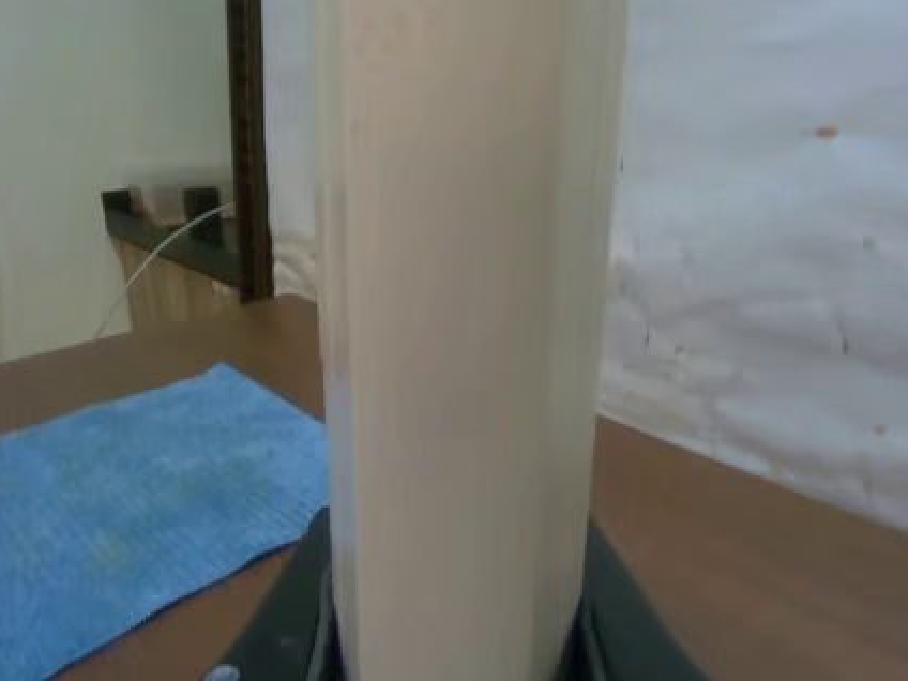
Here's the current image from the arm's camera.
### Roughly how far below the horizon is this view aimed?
21°

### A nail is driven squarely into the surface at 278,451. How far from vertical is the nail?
1°

